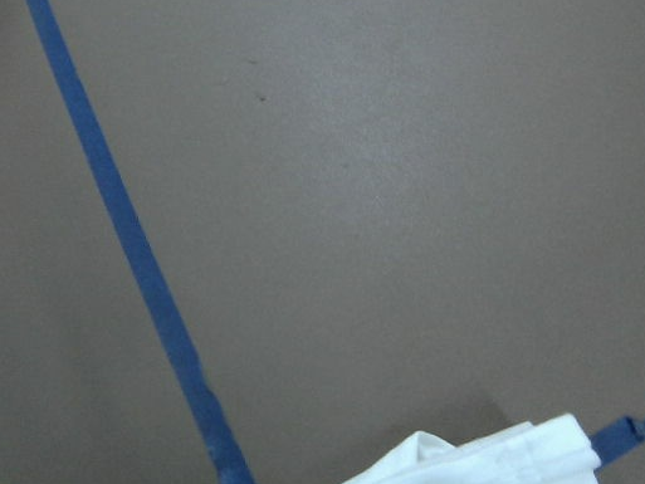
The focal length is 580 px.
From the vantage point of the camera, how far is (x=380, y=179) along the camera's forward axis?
0.239m

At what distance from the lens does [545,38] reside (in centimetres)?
25.9

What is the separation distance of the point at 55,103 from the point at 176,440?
6.31 inches

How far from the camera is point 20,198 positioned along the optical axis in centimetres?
24.8

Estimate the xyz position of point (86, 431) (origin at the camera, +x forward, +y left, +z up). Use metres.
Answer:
(0.210, 0.083, -0.067)

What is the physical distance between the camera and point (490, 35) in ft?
0.861

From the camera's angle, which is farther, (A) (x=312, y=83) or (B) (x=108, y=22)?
(B) (x=108, y=22)

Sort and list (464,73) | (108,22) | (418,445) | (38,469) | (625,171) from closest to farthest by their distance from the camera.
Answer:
(418,445) < (38,469) < (625,171) < (464,73) < (108,22)

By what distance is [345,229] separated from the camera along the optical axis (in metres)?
0.232

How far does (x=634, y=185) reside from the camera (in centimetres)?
22.9

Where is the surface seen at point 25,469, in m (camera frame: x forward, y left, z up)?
(0.206, 0.102, -0.078)

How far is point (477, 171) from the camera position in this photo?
23.7cm

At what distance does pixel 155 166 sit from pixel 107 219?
0.097 ft

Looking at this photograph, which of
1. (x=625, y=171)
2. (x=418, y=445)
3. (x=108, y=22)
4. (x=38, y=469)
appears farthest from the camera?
(x=108, y=22)

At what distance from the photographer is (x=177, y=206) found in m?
0.241

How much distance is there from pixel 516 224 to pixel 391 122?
6.8cm

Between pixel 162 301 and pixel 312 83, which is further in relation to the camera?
pixel 312 83

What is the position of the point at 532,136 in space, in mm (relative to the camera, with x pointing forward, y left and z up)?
(241, -89, 45)

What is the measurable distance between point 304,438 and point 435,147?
12.7 centimetres

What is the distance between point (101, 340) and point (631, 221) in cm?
20.9

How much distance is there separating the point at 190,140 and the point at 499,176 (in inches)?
5.21

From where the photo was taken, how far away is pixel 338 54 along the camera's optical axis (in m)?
0.265

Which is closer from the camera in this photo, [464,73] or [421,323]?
[421,323]
